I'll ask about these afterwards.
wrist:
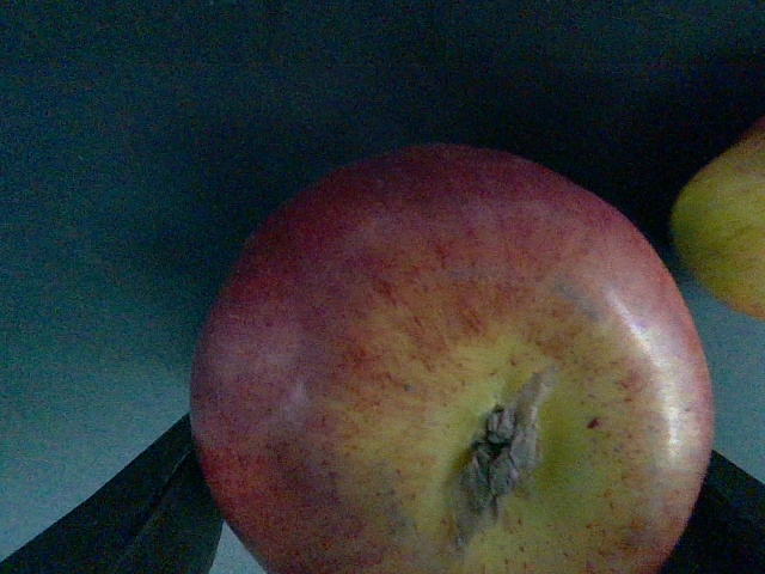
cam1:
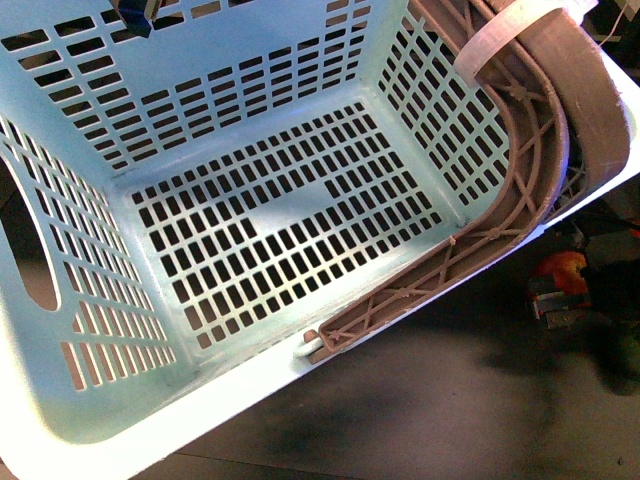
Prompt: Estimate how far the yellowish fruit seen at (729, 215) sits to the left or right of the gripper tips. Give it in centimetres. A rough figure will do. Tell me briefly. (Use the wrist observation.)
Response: Should be 7 centimeters to the right.

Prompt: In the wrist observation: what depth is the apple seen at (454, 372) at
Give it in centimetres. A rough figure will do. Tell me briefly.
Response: About 6 centimeters.

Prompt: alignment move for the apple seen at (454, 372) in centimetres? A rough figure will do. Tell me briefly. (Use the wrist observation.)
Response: 0 centimeters to the right and 3 centimeters up should do it.

